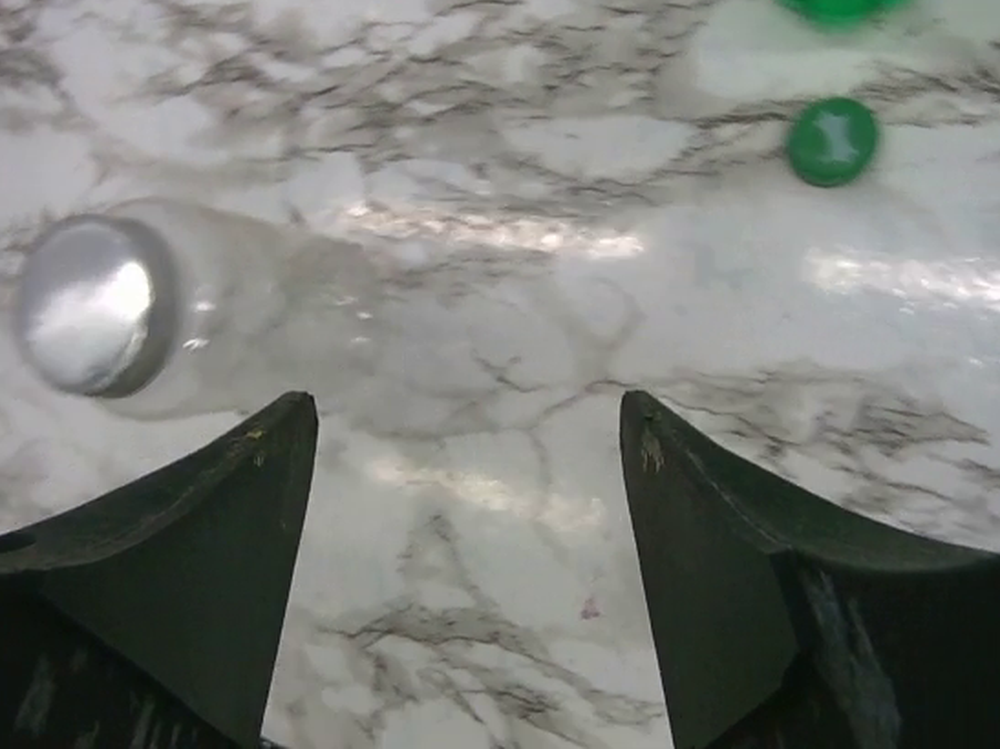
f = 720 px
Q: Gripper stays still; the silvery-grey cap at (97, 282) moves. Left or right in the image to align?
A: Right
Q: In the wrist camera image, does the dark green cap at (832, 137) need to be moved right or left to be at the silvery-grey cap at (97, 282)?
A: Left
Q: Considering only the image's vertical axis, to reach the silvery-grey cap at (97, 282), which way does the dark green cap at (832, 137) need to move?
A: Down
